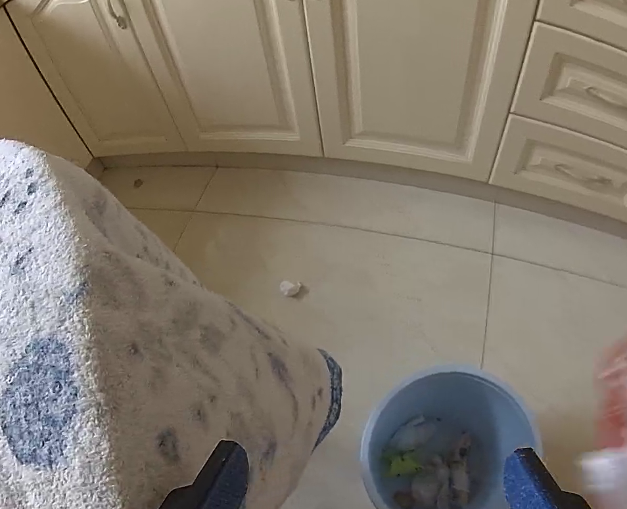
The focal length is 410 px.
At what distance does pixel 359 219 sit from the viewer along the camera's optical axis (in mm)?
975

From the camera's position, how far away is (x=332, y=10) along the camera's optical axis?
0.650 m

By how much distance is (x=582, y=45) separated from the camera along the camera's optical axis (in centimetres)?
52.2

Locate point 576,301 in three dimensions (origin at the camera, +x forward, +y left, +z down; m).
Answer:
(0.783, -0.590, 0.083)

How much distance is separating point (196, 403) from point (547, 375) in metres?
0.795

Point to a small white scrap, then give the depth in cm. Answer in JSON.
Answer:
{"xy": [291, 287], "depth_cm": 88.0}

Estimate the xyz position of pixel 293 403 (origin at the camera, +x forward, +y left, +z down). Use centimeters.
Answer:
(20.6, 1.2, 7.8)

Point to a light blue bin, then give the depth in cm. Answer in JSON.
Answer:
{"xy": [447, 452], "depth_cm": 61.0}

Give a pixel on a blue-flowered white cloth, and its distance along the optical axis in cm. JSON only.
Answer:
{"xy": [44, 384], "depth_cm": 9.6}

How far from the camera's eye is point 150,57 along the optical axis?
0.829 meters

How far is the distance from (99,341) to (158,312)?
0.035 metres

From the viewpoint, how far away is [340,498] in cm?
64.1

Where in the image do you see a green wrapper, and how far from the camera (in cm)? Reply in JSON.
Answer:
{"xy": [402, 465], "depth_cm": 60.7}

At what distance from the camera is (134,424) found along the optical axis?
0.318 ft

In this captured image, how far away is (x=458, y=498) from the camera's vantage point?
0.558 m

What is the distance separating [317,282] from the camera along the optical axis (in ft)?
2.944

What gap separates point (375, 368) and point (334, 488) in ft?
0.820

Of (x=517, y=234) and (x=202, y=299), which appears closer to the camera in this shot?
(x=202, y=299)

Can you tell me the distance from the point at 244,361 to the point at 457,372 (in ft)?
1.335

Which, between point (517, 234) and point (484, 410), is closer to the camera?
point (484, 410)

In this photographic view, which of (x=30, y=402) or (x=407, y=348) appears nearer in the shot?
(x=30, y=402)
